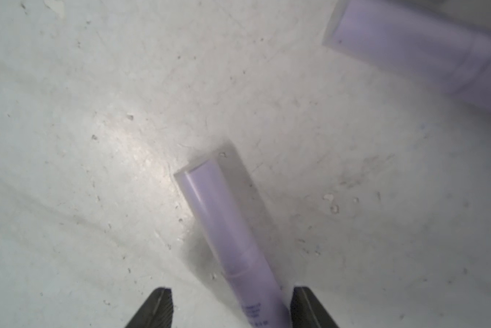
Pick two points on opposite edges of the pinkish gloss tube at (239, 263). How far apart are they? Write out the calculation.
True span ≈ 1.6 cm
Opposite edges: (223, 272), (261, 253)
Span in the image = √((261 - 223)² + (272 - 253)²) = 42 px
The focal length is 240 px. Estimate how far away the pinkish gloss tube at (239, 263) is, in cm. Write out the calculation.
Depth = focal length × true span / span in the image = 240 × 1.6 / 42 = 9.1 cm
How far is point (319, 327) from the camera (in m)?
0.07
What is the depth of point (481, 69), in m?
0.07
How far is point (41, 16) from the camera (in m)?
0.10
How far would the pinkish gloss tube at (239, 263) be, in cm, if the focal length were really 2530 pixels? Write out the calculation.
Depth = focal length × true span / span in the image = 2530 × 1.6 / 42 = 96.4 cm
